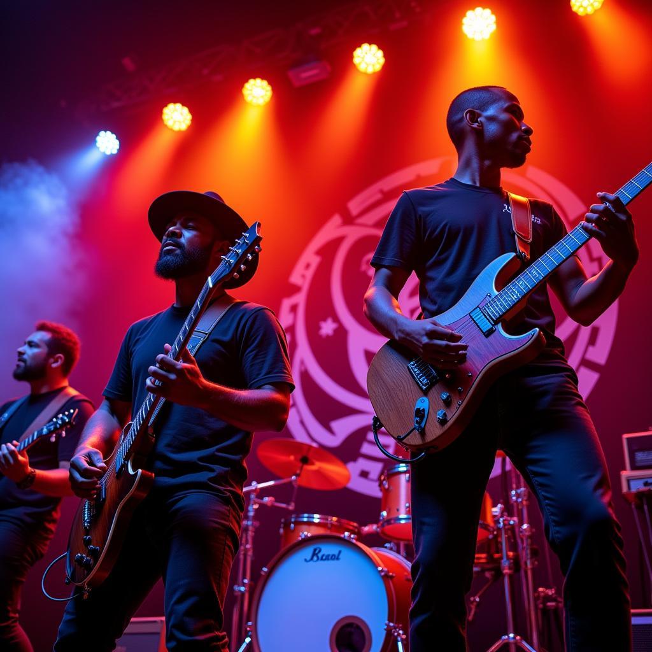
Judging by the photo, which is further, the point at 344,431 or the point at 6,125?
the point at 6,125

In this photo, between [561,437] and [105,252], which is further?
[105,252]

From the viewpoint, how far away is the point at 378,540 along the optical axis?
19.2 feet

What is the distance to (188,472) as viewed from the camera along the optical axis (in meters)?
2.47

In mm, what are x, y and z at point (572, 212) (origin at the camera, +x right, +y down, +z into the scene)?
(2144, -982, 6012)

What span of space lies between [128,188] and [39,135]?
117cm

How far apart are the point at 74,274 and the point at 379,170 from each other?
3472 millimetres

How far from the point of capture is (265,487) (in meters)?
6.03

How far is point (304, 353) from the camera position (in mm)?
6578

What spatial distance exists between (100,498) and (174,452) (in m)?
0.36

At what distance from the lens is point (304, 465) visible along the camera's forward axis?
18.5ft

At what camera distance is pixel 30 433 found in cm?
477

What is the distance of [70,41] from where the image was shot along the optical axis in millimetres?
7367

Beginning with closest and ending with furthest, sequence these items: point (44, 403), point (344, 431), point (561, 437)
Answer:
point (561, 437) → point (44, 403) → point (344, 431)

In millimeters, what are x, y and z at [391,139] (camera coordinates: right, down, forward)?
(669, -1898, 7027)

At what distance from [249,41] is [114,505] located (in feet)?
21.7

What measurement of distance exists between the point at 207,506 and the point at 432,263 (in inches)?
47.0

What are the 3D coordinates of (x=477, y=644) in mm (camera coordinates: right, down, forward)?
(1133, 2374, 5164)

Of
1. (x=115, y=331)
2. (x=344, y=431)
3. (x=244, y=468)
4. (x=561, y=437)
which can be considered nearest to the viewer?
(x=561, y=437)

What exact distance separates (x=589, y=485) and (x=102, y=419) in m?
2.05

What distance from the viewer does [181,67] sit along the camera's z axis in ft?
26.6

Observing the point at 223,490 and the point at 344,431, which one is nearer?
the point at 223,490

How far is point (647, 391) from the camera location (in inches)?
209
